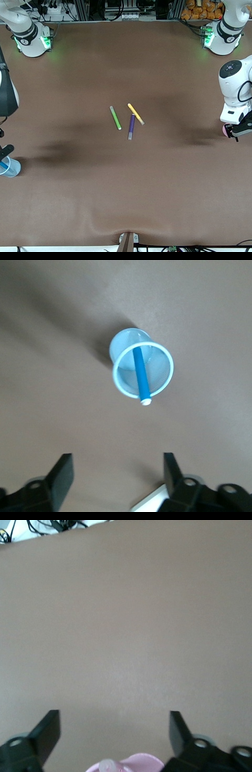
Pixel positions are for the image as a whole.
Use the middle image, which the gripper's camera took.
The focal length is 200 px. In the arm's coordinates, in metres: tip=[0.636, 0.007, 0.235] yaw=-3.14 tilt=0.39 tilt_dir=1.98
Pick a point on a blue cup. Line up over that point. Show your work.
Blue cup: pixel (143, 370)
Where the gripper would land: (103, 362)
Error right in the picture ~ 0.056 m
Error up in the picture ~ 0.009 m, ignoring height (the point only appears below the landing spot because of the viewpoint)
Picture right, in the arm's axes = (cos(yaw), sin(yaw)) = (cos(-3.14), sin(-3.14)) = (-1.000, -0.002)
Picture up, in the arm's axes = (-sin(yaw), cos(yaw)) = (0.002, -1.000)
Move = error right * picture right + error up * picture up = 0.056 * (-1.000, -0.002) + 0.009 * (0.002, -1.000) = (-0.056, -0.009) m
New position = tip + move = (0.636, 0.007) + (-0.056, -0.009) = (0.580, -0.002) m
Distance to move = sqrt((-0.056)**2 + (-0.009)**2) = 0.057 m
Already lined up (within 0.02 m)? 0.057 >= 0.02, so no
